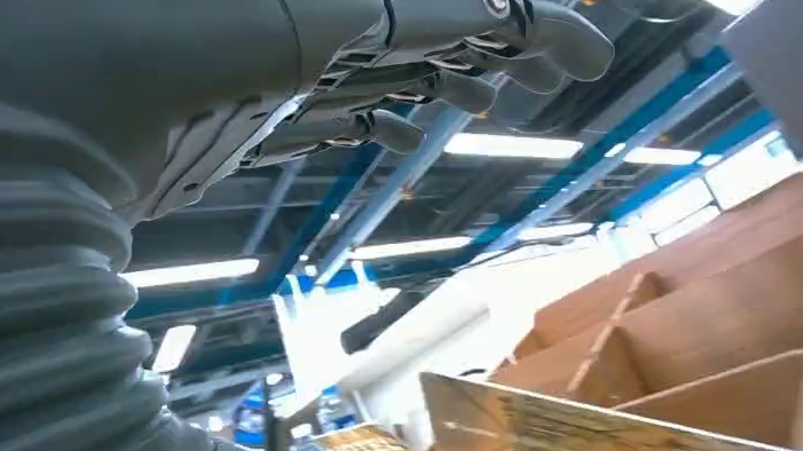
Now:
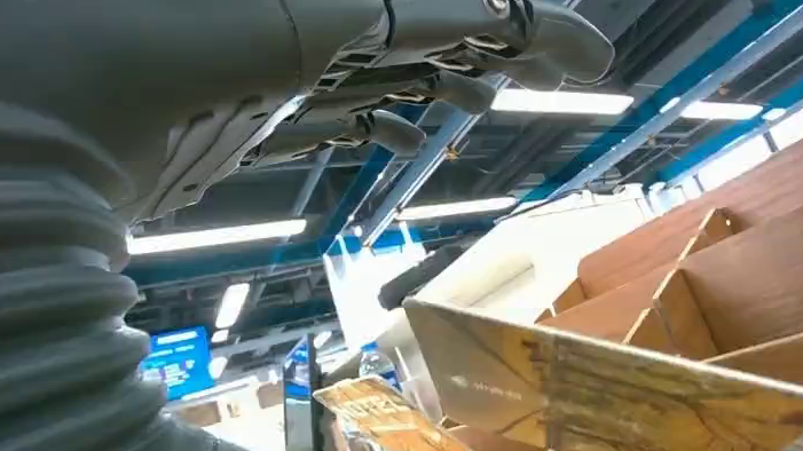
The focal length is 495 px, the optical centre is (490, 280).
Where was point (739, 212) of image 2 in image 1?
[663, 277]
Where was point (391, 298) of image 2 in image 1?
[352, 342]
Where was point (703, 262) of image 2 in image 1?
[634, 321]
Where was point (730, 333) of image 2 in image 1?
[654, 378]
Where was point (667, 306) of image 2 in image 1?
[604, 357]
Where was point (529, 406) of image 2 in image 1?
[502, 442]
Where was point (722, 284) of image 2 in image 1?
[647, 338]
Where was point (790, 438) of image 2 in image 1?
out of view
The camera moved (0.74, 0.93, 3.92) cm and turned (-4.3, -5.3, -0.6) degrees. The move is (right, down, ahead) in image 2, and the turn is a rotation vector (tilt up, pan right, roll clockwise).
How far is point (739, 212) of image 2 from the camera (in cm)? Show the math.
Same point in image 1: (663, 277)
Lens distortion: small
With the camera's turn undone = (663, 277) rotated by (4.3, 5.3, 0.6) degrees = (717, 241)
Parallax in y = 241 - 212 = 29 px
Pixels from centre = 241 - 280 = -39 px
Depth = (focal length · move down - pixels from centre · move ahead) / parallax = (495 · 0.93 - (-39) · 3.92) / 29 = (460.35 - (-152.88)) / 29 = 613.23 / 29 = 21.1 cm
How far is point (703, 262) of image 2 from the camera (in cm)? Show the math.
Same point in image 1: (634, 321)
Lens distortion: small
With the camera's turn undone = (634, 321) rotated by (4.3, 5.3, 0.6) degrees = (684, 286)
Parallax in y = 286 - 262 = 24 px
Pixels from centre = 286 - 280 = 6 px
Depth = (focal length · move down - pixels from centre · move ahead) / parallax = (495 · 0.93 - 6 · 3.92) / 24 = (460.35 - 23.52) / 24 = 436.83 / 24 = 18.2 cm
